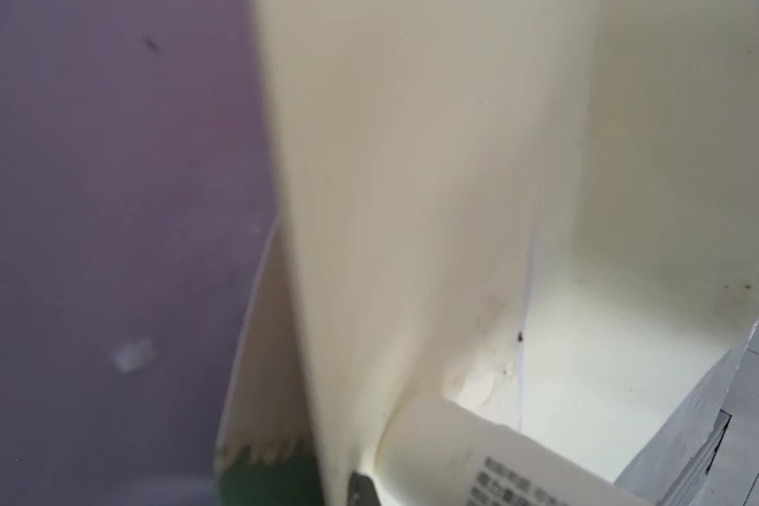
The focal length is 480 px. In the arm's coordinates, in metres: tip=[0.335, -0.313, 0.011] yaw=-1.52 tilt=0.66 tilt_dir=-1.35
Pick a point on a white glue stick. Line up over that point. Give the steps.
White glue stick: pixel (540, 491)
Spot straight below the gripper: (322, 489)
Gap right in the image ≈ 0.023 m
Gap up in the image ≈ 0.012 m
Image right, in the arm's axes = (cos(yaw), sin(yaw)) = (cos(-1.52), sin(-1.52)) = (0.051, -0.999)
Image up, in the arm's axes = (-sin(yaw), cos(yaw)) = (0.999, 0.051)
Move = gap right × image right + gap up × image up = 0.023 × (0.051, -0.999) + 0.012 × (0.999, 0.051) = (0.013, -0.022) m
New position = tip + move = (0.335, -0.313) + (0.013, -0.022) = (0.348, -0.335) m
Length of the move = √(0.013² + (-0.022)²) = 0.026 m
Lined up before the move (within 0.02 m)? 0.026 ≥ 0.02, so no
